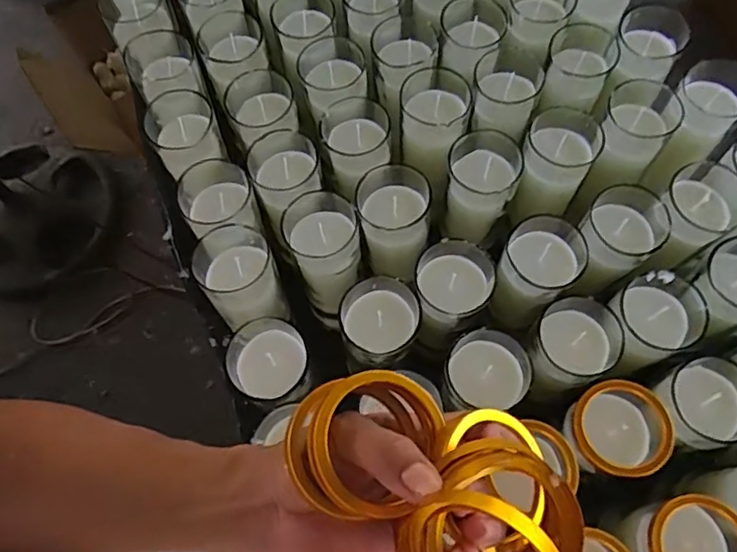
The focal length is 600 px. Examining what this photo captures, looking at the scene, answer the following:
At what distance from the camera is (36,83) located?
4.226ft

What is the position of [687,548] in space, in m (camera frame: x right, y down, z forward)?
(0.247, 0.211, 0.462)

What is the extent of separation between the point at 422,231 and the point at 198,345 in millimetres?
1137

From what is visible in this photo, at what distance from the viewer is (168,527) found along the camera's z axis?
0.343 m

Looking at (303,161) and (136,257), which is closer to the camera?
(303,161)

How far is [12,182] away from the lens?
163.5cm

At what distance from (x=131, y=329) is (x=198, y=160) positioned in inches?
46.96

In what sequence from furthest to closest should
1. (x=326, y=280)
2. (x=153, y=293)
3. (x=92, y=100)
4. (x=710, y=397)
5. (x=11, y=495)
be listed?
(x=153, y=293)
(x=92, y=100)
(x=326, y=280)
(x=710, y=397)
(x=11, y=495)

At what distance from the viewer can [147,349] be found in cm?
162.6

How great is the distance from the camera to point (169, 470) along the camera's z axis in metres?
0.350

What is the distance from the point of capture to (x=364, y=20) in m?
0.656

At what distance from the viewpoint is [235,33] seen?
667 millimetres

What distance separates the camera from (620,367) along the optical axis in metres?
0.494

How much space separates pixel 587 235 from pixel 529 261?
2.28 inches

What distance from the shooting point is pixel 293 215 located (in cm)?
57.9

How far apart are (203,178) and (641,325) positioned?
436 millimetres

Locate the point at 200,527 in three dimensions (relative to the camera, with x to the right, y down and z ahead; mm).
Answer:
(-94, 142, 336)

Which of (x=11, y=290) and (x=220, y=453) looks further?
(x=11, y=290)

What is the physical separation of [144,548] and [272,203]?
340mm

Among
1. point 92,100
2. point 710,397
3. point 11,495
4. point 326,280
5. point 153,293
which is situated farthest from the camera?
point 153,293

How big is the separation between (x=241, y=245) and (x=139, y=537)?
0.961 feet

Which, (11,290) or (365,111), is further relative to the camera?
(11,290)

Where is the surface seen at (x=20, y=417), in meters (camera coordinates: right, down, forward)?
(-0.222, 0.090, 0.382)
